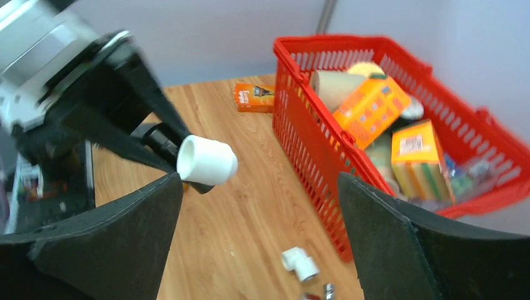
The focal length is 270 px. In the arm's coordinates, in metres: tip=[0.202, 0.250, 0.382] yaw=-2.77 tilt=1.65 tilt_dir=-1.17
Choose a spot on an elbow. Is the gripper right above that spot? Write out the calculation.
Elbow: pixel (207, 160)
Going straight down, the gripper lands: below the image
Error right in the image: about -0.028 m
Error up in the image: about 0.038 m
Image right, in the arm's axes = (cos(yaw), sin(yaw)) = (cos(-2.77), sin(-2.77)) = (-0.932, -0.363)
Image up, in the arm's axes = (-sin(yaw), cos(yaw)) = (0.363, -0.932)
Move = error right * image right + error up * image up = -0.028 * (-0.932, -0.363) + 0.038 * (0.363, -0.932) = (0.040, -0.025) m
Target = tip + move = (0.202, 0.250) + (0.040, -0.025) = (0.242, 0.225) m
Length of the move = sqrt(0.040^2 + (-0.025)^2) = 0.047 m
Lined up (within 0.02 m)? 0.047 >= 0.02, so no
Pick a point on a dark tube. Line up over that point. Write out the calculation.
Dark tube: pixel (164, 140)
Going straight down, the gripper lands: below the image
Error right in the image: about -0.072 m
Error up in the image: about 0.085 m
Image right, in the arm's axes = (cos(yaw), sin(yaw)) = (cos(-2.77), sin(-2.77)) = (-0.932, -0.363)
Image up, in the arm's axes = (-sin(yaw), cos(yaw)) = (0.363, -0.932)
Move = error right * image right + error up * image up = -0.072 * (-0.932, -0.363) + 0.085 * (0.363, -0.932) = (0.098, -0.053) m
Target = tip + move = (0.202, 0.250) + (0.098, -0.053) = (0.300, 0.197) m
Length of the move = sqrt(0.098^2 + (-0.053)^2) = 0.111 m
Lined up before the move (within 0.02 m)? 0.111 >= 0.02, so no
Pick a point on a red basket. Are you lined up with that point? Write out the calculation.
Red basket: pixel (312, 144)
Going straight down, the gripper lands: below the image
Error right in the image: about 0.148 m
Error up in the image: about 0.272 m
Image right, in the arm's axes = (cos(yaw), sin(yaw)) = (cos(-2.77), sin(-2.77)) = (-0.932, -0.363)
Image up, in the arm's axes = (-sin(yaw), cos(yaw)) = (0.363, -0.932)
Move = error right * image right + error up * image up = 0.148 * (-0.932, -0.363) + 0.272 * (0.363, -0.932) = (-0.039, -0.307) m
Target = tip + move = (0.202, 0.250) + (-0.039, -0.307) = (0.163, -0.057) m
Length of the move = sqrt((-0.039)^2 + (-0.307)^2) = 0.309 m
Lined up (within 0.02 m)? 0.309 >= 0.02, so no
